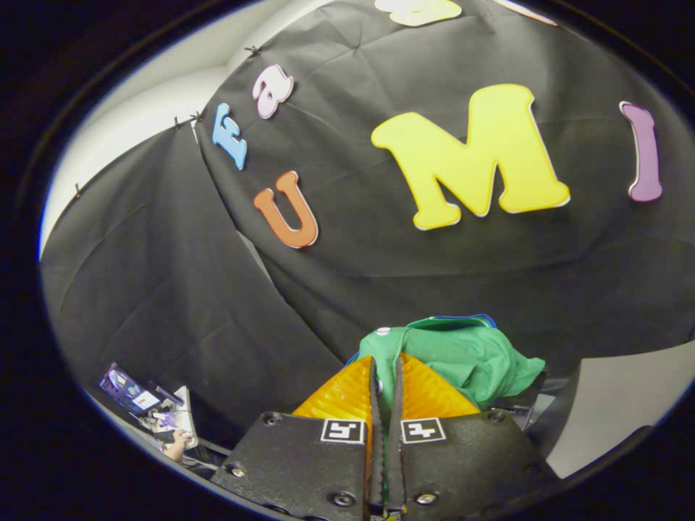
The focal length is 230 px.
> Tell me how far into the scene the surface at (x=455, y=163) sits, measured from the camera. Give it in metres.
Relative to the camera, the surface at (x=455, y=163) sits at a depth of 0.421 metres.
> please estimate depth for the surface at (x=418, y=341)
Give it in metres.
Relative to the camera, the surface at (x=418, y=341) sits at a depth of 0.141 metres.
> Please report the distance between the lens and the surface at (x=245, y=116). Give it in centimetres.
From the viewpoint of this photo, the surface at (x=245, y=116) is 68.2 centimetres away.
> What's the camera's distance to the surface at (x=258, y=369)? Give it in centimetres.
Along the camera's viewing axis, the surface at (x=258, y=369) is 101.7 centimetres out.
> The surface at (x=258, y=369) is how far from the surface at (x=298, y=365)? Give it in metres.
Going straight from the surface at (x=298, y=365) to the surface at (x=258, y=369) covers 0.228 metres.
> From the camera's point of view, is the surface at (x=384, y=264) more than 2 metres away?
no
